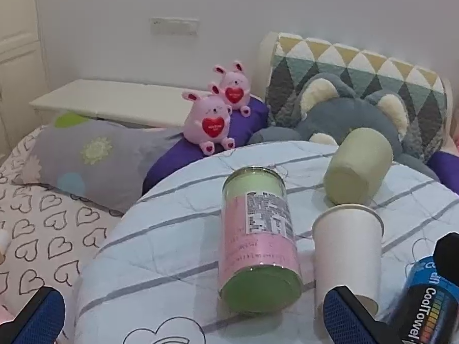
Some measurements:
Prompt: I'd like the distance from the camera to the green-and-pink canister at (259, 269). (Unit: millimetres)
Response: 215

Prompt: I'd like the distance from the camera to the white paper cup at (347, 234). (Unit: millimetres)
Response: 241

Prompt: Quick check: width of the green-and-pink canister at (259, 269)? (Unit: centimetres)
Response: 5.9

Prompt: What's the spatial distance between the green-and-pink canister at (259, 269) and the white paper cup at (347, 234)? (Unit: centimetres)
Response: 9.0

